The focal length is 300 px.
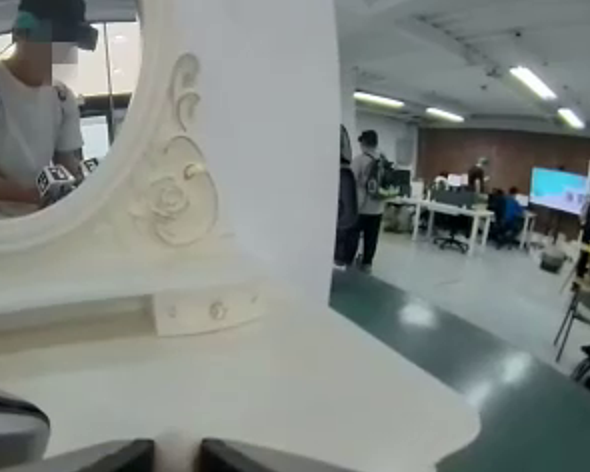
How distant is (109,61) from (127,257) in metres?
0.316

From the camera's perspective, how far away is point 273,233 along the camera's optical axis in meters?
0.599

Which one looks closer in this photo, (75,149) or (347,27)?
(75,149)

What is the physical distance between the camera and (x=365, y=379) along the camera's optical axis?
1.161ft

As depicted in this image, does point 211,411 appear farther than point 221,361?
No

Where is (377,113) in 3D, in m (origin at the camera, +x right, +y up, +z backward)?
(1.357, 1.939, -5.022)

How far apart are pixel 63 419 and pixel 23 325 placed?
0.248 m

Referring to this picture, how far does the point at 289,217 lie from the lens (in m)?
0.622

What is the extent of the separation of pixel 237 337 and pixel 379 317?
219.7cm

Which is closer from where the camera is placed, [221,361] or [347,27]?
[221,361]

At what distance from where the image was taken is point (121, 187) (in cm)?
40.3

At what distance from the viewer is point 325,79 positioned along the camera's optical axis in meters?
0.630

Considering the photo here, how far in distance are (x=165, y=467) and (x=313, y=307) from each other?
1.496ft

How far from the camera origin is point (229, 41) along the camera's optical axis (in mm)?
468

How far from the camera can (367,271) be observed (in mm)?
3496

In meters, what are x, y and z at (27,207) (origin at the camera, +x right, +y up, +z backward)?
(-0.384, 0.061, -0.333)

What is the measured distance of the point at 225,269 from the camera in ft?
1.395

